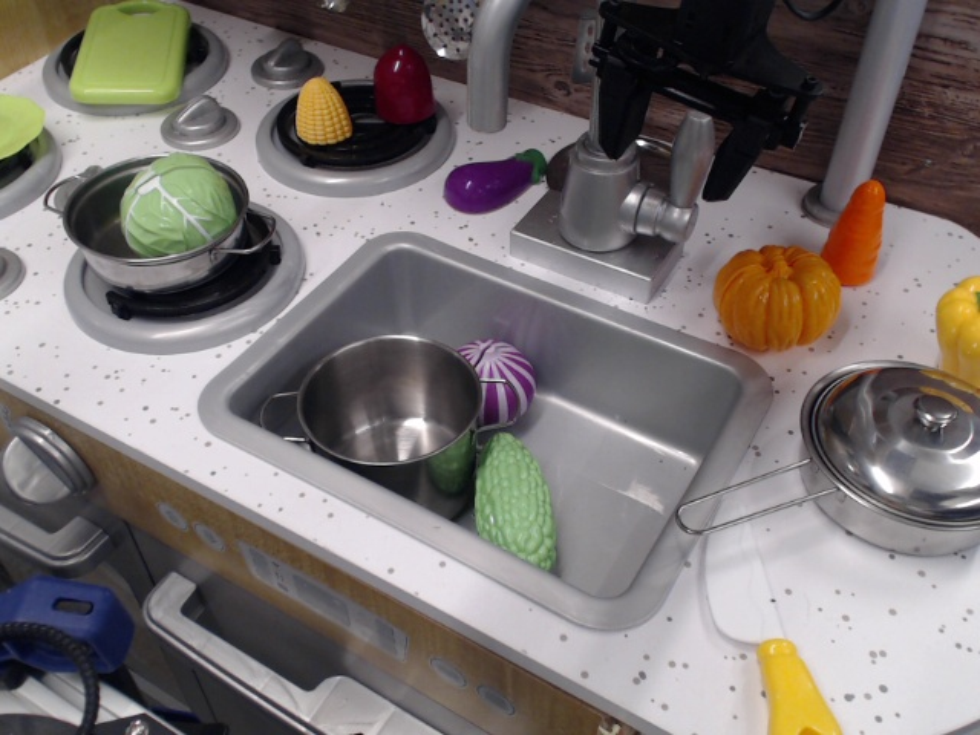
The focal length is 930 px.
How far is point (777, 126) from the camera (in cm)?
40.2
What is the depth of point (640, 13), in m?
0.417
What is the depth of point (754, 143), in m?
0.403
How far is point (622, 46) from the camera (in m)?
0.421
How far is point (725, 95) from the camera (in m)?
0.413
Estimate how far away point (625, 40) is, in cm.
42.2
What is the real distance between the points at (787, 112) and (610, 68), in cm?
8.1
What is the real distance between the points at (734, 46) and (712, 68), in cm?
1.2
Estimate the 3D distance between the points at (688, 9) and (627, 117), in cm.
6.8
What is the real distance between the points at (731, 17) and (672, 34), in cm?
2.8
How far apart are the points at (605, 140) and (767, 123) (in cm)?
8.3
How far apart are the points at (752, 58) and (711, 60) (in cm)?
2.1
